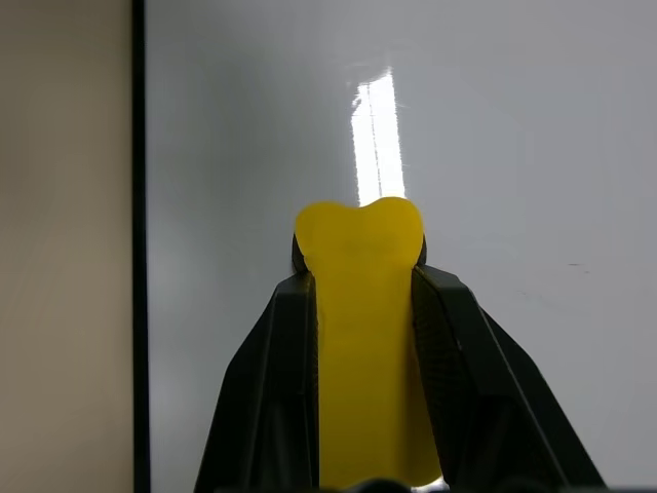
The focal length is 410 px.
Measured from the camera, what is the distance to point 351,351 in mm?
89

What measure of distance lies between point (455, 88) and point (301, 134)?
0.172 ft

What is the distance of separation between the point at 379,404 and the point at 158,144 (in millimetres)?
99

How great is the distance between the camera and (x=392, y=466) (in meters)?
0.084

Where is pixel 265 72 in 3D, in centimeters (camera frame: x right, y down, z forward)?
(-1.9, -5.7, 13.1)

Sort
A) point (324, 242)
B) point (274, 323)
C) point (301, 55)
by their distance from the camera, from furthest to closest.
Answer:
point (301, 55)
point (324, 242)
point (274, 323)

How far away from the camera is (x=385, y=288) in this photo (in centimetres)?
9.4

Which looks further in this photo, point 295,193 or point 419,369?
point 295,193

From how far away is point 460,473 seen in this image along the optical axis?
67mm

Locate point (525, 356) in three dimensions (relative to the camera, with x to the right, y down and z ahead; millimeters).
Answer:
(34, 18, 67)

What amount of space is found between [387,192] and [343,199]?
0.014 metres

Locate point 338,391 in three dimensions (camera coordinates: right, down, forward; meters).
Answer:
(0.003, 0.031, 0.087)

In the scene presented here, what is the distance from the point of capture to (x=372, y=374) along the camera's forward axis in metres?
0.088

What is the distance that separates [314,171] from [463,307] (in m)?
0.069

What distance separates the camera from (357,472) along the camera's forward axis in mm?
84

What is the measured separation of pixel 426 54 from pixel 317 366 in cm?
10.8

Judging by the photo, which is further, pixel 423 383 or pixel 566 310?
pixel 566 310

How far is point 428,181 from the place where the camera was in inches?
4.94

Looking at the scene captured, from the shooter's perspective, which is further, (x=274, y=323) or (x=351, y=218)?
(x=351, y=218)

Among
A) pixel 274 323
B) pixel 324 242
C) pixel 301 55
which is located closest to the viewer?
pixel 274 323

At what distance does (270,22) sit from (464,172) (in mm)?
81

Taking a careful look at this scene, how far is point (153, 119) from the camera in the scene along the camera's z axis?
12.7 centimetres

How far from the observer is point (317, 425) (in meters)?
0.070
